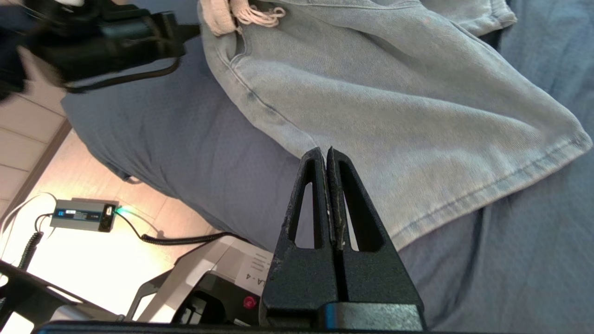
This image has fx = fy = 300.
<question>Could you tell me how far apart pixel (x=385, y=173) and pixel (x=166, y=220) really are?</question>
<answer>103.8 cm</answer>
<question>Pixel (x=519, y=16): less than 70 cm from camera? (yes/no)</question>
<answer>Yes</answer>
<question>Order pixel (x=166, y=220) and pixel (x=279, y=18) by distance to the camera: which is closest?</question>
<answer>Pixel (x=279, y=18)</answer>
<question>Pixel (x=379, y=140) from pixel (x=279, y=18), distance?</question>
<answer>24.0 cm</answer>
